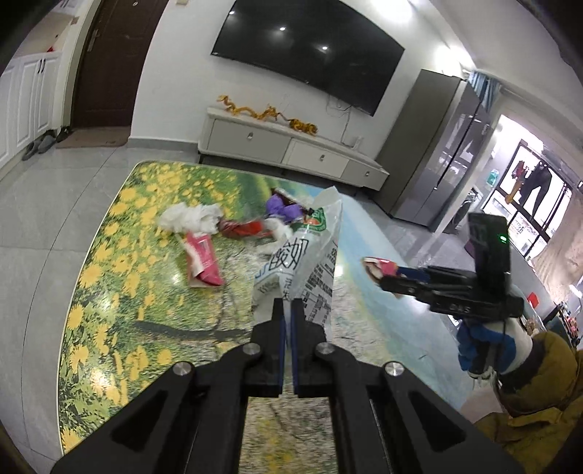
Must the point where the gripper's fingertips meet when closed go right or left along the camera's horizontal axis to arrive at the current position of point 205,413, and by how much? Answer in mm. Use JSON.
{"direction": "left", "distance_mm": 23}

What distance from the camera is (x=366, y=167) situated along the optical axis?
6.433 ft

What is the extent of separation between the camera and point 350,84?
59.91 inches

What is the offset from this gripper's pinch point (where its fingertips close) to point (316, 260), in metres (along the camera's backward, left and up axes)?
(-0.005, -0.017, 0.025)

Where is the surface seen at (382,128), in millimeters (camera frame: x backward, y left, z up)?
(-2017, -1009, 1255)

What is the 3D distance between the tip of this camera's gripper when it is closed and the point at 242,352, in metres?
0.058

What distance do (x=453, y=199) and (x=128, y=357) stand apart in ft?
10.377

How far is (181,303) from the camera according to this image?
21.2 centimetres

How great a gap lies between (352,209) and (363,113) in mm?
1824

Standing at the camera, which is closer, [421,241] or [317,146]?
[317,146]

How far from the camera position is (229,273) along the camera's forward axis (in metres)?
0.269

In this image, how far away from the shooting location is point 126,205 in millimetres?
281

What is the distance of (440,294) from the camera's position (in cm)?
16.9

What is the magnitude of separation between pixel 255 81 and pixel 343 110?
856mm

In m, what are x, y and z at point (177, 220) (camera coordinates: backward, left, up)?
(-0.266, 0.145, 0.032)

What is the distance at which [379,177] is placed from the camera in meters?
2.103

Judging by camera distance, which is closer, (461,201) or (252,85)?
(252,85)

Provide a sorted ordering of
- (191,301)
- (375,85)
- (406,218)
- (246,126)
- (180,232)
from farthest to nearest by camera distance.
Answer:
1. (406,218)
2. (375,85)
3. (246,126)
4. (180,232)
5. (191,301)

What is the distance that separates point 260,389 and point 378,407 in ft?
0.142

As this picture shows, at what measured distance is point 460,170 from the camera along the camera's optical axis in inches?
76.95

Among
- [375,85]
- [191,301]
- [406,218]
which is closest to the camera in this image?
[191,301]

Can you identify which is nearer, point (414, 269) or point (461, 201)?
point (414, 269)

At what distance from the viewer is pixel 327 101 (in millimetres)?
1655

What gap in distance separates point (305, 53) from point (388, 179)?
1.510m

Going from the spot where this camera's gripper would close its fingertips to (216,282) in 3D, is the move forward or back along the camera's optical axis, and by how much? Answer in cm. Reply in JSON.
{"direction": "forward", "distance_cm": 10.9}

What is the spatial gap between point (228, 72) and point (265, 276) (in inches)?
69.23

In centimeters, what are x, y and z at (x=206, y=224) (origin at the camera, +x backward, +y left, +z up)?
(-28.9, 11.1, 2.9)
